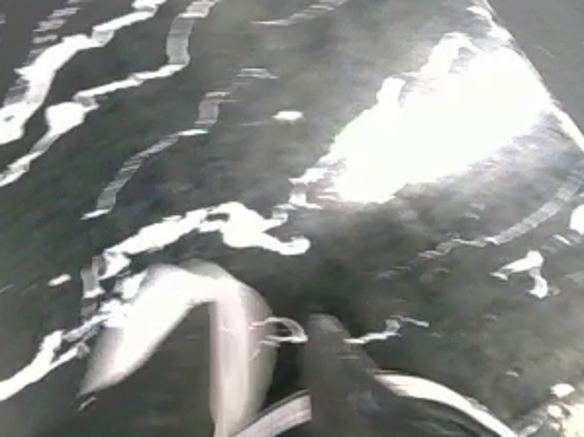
Where along the depth axis is the spot at (245, 110), counting from the camera?
7.6 in
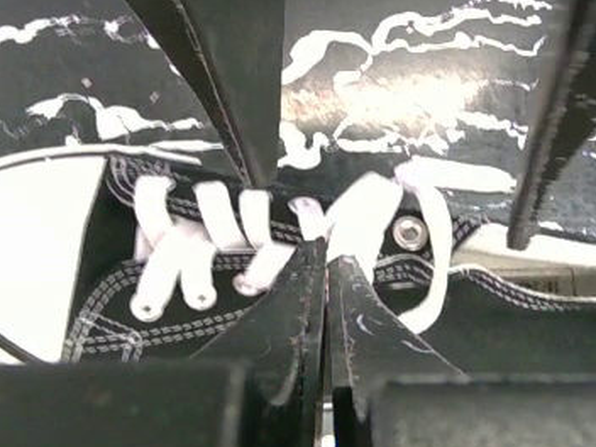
Where along the depth axis is the spot at (549, 231), counting from the camera?
10.6 in
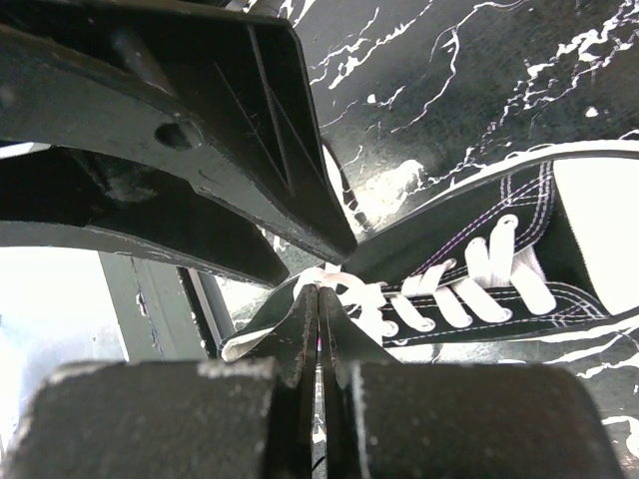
Where along the depth axis is the spot at (189, 244), counting from the camera?
5.2 in
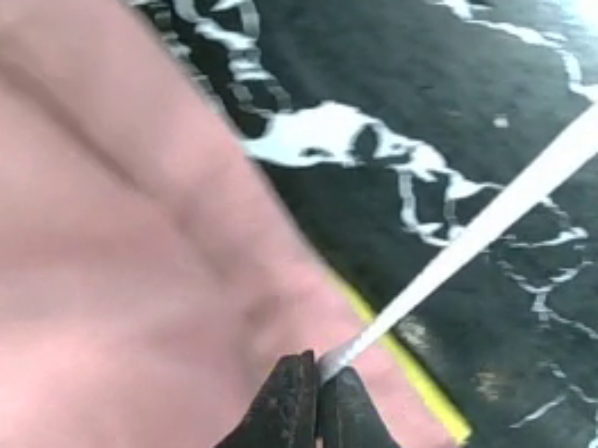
Where along the depth axis is the spot at (196, 214), counting from the camera?
6.8 in
